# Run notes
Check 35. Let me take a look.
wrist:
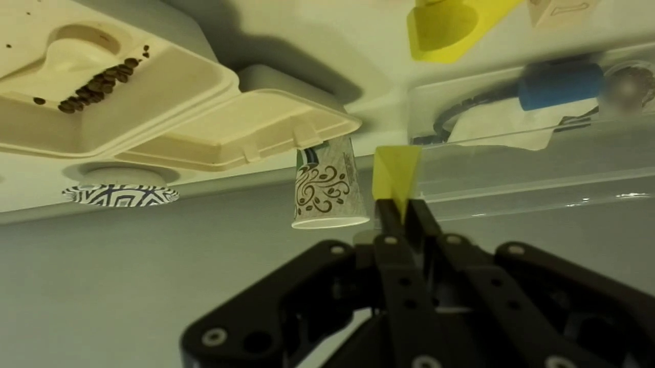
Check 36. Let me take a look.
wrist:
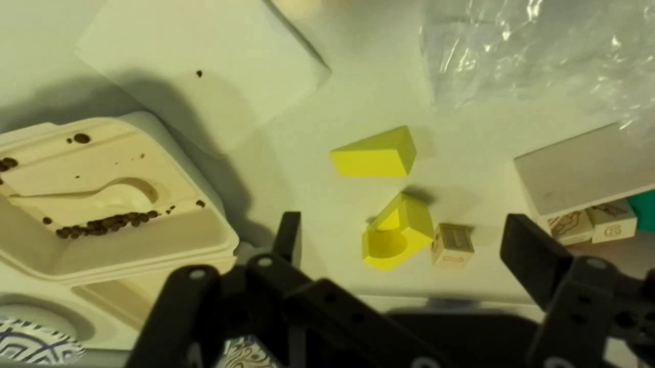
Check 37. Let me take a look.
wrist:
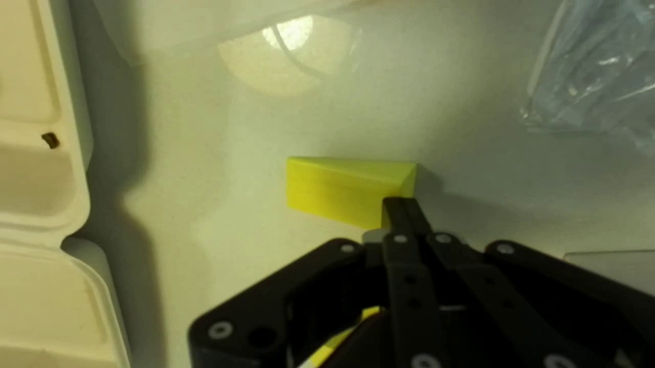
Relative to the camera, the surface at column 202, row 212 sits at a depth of 207 mm.
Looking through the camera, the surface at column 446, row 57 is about 163 mm away.
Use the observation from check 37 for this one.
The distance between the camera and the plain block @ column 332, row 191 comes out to 182 mm.
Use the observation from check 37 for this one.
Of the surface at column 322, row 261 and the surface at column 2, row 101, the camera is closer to the surface at column 322, row 261.
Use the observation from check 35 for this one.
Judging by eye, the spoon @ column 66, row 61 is 248 mm from the camera.
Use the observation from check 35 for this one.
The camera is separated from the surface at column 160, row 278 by 734 mm.
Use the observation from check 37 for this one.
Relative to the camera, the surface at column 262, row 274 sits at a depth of 225 mm.
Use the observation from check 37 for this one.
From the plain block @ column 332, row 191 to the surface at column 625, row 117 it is 135 mm.
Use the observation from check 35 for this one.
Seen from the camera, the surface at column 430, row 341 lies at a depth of 74 mm.
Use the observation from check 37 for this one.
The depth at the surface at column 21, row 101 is 181 mm.
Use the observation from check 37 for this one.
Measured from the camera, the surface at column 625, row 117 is 167 mm away.
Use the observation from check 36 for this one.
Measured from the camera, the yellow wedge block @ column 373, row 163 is 290 mm away.
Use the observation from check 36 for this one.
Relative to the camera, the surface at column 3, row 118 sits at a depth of 294 mm.
